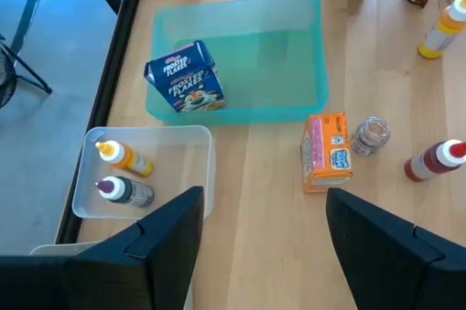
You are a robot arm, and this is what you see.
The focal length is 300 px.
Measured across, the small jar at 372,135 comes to 3.9 centimetres.
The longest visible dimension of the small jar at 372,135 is 5.9 centimetres.
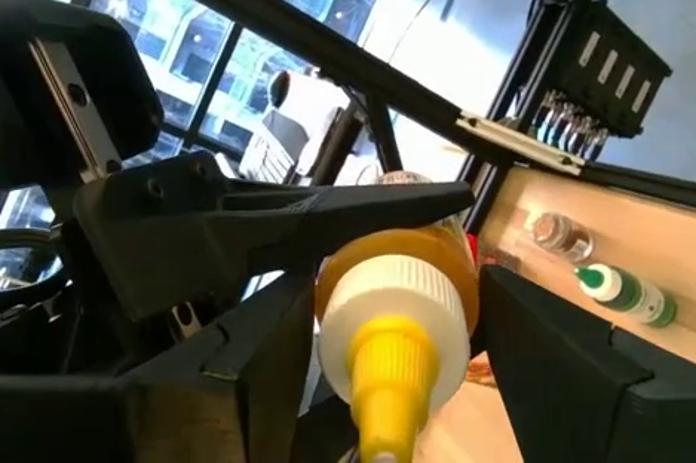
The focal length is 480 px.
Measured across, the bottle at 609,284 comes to 3.1 centimetres.
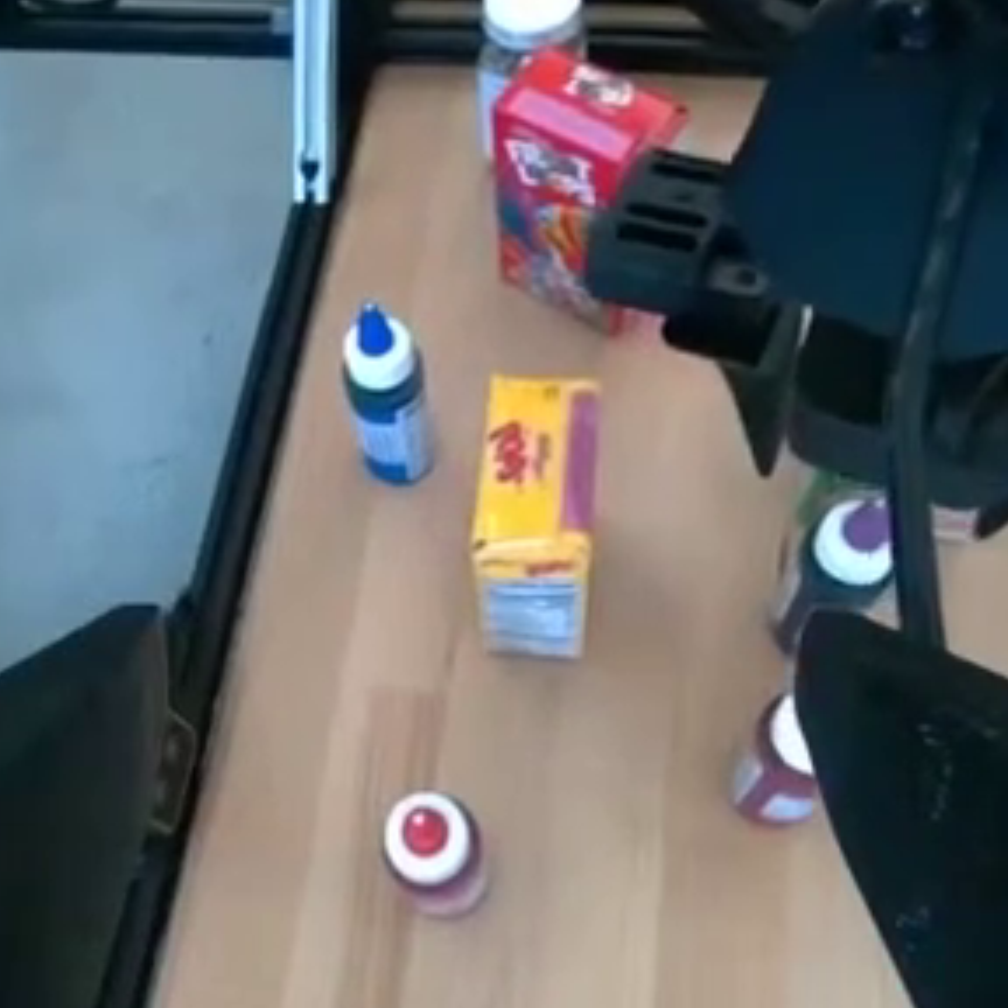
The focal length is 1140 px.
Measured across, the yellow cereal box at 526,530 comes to 3.9 centimetres.
